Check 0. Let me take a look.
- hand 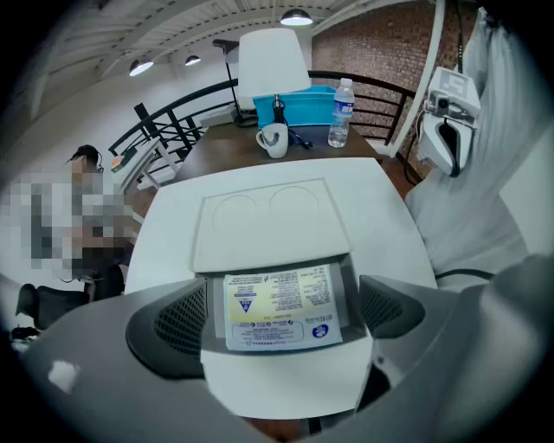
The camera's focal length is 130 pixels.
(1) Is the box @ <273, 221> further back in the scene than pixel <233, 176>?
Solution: Nope.
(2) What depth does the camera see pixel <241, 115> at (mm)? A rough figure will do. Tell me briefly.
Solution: That's 598 mm.
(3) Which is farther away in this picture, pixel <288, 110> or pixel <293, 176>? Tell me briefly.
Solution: Pixel <288, 110>, I'd say.
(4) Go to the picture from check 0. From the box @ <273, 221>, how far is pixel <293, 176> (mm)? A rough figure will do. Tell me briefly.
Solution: Straight line: 192 mm.
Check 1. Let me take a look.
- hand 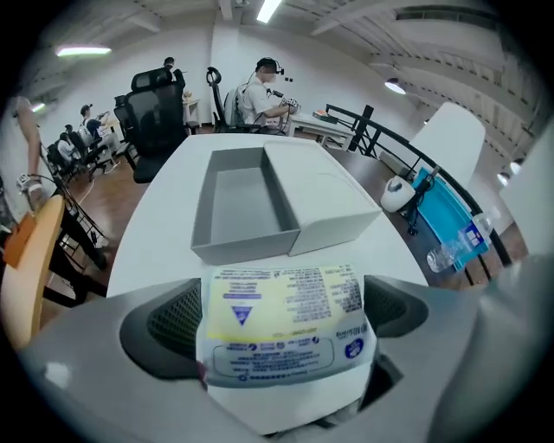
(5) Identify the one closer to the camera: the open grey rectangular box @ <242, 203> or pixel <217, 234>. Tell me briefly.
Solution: Should be pixel <217, 234>.
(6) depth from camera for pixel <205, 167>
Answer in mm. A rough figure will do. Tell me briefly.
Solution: Somewhere near 305 mm.
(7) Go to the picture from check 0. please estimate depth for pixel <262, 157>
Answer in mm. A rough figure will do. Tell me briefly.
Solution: Close to 394 mm.
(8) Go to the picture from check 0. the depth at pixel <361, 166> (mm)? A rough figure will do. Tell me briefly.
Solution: The depth is 345 mm.
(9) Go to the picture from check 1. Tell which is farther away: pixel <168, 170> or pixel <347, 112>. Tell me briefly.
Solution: It's pixel <347, 112>.
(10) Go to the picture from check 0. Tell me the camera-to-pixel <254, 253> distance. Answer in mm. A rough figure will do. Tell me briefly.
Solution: About 165 mm.
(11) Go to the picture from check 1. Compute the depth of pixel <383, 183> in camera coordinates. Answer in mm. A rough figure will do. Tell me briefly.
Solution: Roughly 446 mm.
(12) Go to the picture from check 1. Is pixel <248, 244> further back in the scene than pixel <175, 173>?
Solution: Nope.
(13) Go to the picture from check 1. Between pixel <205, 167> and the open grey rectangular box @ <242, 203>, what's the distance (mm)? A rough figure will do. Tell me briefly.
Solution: Around 178 mm, point to point.
